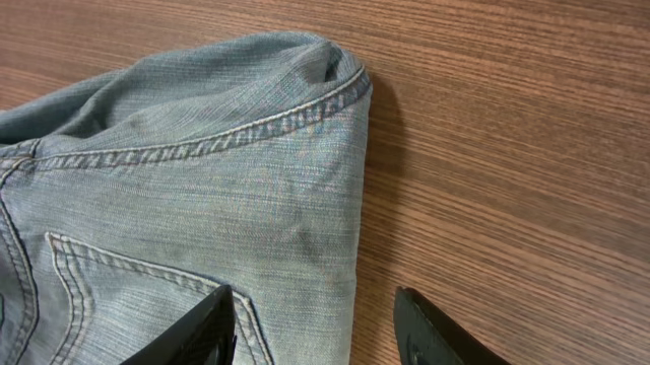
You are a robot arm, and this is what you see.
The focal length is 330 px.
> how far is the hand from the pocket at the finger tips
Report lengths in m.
0.153
